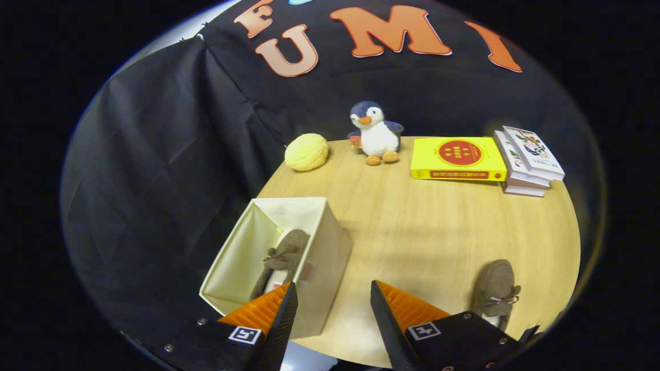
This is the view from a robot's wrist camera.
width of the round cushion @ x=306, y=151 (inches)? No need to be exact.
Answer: Best guess: 6in.
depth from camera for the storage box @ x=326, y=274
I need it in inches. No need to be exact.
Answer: Roughly 12in.
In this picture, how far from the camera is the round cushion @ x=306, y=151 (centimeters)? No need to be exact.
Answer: It's 62cm away.
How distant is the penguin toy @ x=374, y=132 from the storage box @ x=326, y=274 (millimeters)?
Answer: Somewhere around 474mm.
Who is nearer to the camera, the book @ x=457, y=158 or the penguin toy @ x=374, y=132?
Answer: The book, by the look of it.
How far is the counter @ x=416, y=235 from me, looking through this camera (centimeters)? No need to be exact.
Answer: Close to 38cm.
